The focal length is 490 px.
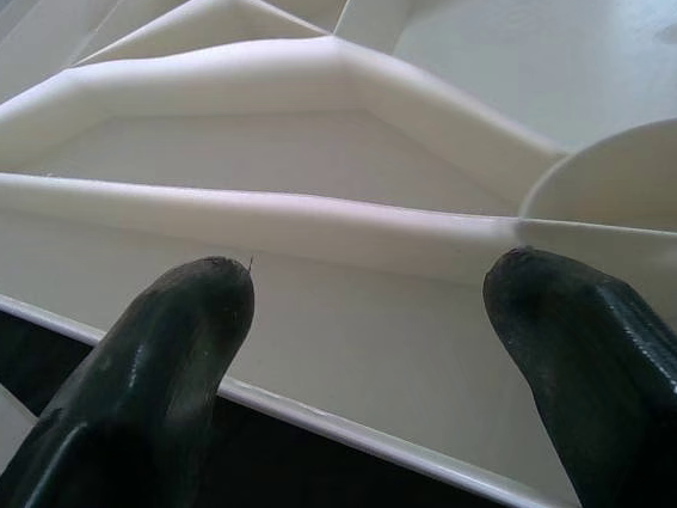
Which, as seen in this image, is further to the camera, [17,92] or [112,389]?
[17,92]

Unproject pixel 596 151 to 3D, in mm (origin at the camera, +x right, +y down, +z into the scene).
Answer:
(48, -19, 91)

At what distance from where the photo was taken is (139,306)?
6.8 centimetres

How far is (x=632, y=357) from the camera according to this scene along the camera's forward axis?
0.06 m

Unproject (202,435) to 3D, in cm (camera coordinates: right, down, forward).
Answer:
(-2.1, 2.9, 7.7)

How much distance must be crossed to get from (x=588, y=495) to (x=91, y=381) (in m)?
0.07

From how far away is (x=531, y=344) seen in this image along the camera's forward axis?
81mm

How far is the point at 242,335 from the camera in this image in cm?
10.0

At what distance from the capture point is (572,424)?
0.07 meters

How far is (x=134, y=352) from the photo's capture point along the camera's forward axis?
0.207ft

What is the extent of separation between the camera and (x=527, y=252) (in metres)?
0.09

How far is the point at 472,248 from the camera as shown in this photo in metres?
0.11

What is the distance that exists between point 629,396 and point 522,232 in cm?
4.7

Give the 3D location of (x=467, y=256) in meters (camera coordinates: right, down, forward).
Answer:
(0.028, 0.000, 0.107)

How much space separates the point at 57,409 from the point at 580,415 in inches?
2.70

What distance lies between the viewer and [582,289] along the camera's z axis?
7.2 centimetres

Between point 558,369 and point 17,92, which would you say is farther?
point 17,92

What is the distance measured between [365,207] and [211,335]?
47 mm
